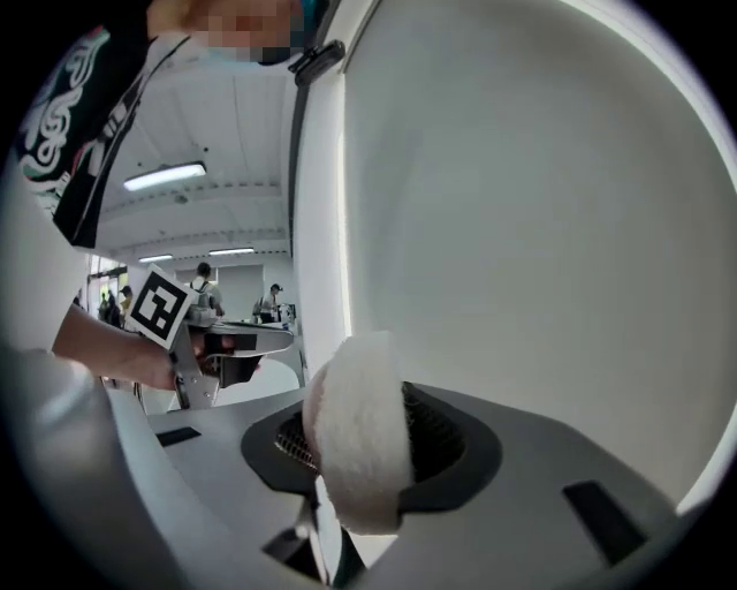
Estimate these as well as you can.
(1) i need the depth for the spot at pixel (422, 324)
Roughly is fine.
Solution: 29 cm.
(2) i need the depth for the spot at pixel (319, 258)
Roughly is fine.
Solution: 64 cm.
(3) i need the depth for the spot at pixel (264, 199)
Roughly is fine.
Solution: 241 cm.
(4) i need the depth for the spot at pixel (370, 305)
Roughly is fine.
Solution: 49 cm.
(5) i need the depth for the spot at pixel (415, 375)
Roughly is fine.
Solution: 31 cm.
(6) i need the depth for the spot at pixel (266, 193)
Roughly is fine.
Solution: 233 cm.
